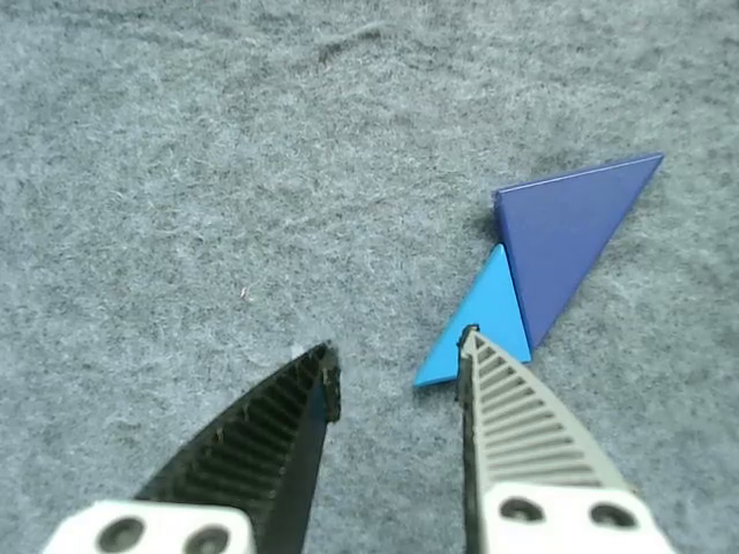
> How far does the point at [510, 275] lie from the point of view of this shot (cm)?
14.8
> Give the depth of the grey carpet seen at [174, 173] relative to the camera. In cm, please.
16.4
> does the dark blue triangle seen at [566, 231] exceed 20 cm in distance from the camera
True or false?
false
> Which is farther away in this picture, the point at [468, 87] or the point at [536, 492]?
point at [468, 87]
> i need the depth for the point at [77, 347]
In cm, please.
16.7
> i need the depth for the point at [551, 133]
In cm, please.
15.4
> Compute the depth of the point at [1, 89] in camera coordinates. In cm, please.
16.9
> How far apart, point to point, are the dark blue triangle seen at [566, 231] and the grey carpet seen at [174, 173] (cm)?
11.9
